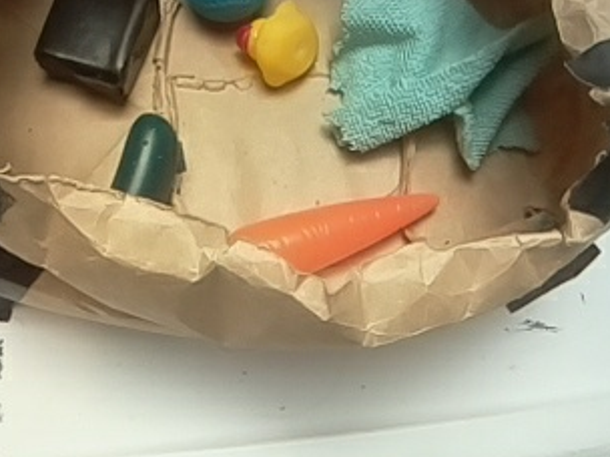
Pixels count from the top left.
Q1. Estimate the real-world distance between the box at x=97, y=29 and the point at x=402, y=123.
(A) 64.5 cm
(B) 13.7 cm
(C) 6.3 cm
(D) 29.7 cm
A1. B

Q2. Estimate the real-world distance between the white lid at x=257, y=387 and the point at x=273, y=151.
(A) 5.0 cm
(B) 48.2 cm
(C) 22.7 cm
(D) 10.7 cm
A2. D

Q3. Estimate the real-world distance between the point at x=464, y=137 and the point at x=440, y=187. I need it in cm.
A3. 2.4 cm

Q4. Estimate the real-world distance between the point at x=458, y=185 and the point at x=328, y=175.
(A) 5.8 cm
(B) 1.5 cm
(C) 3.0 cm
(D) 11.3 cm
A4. A

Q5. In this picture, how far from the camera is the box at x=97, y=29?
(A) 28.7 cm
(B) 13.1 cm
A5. A

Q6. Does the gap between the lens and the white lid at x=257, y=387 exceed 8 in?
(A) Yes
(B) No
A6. A

